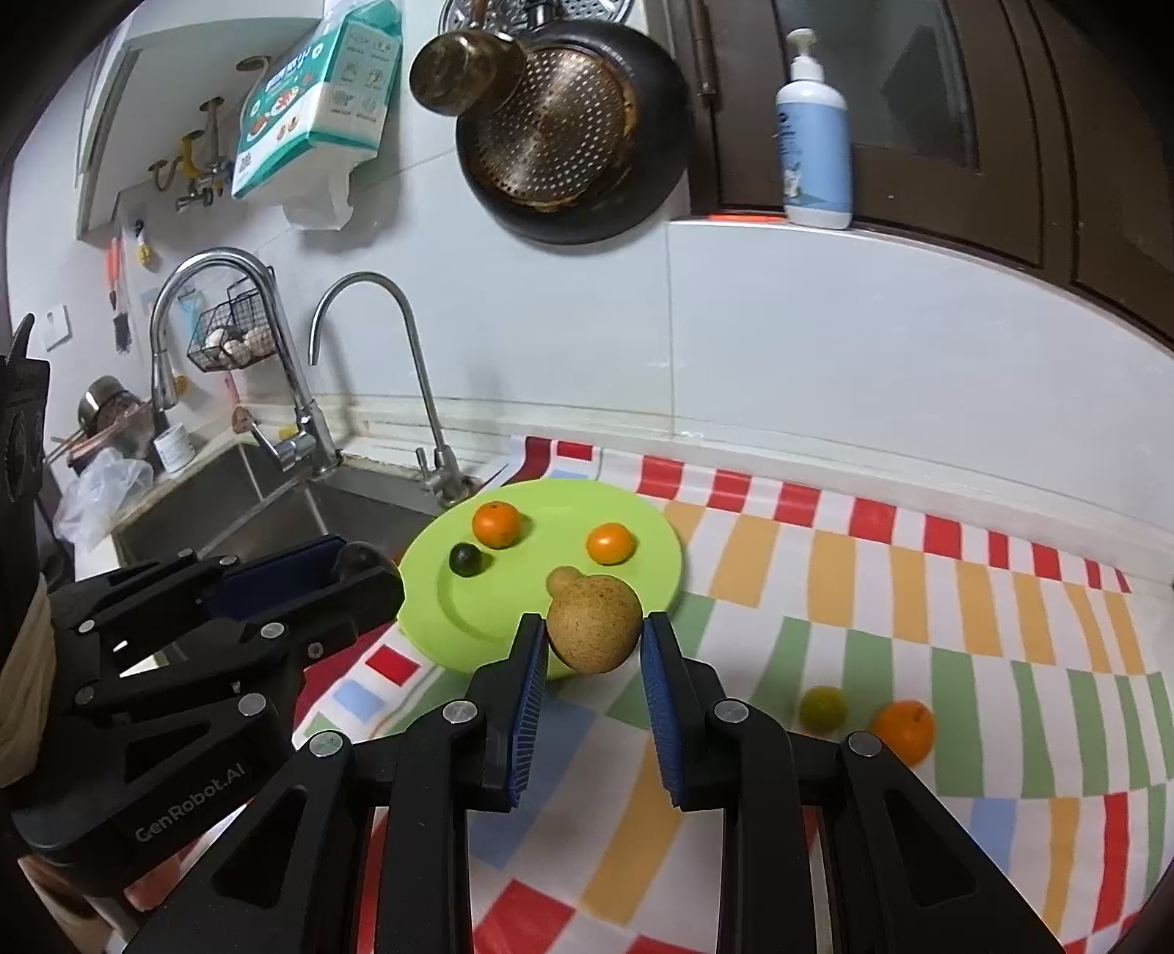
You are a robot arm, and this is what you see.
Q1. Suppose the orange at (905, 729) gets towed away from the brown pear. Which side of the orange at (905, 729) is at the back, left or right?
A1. left

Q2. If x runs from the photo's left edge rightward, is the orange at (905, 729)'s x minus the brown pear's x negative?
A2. no

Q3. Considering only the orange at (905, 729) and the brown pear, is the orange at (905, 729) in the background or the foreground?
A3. the background

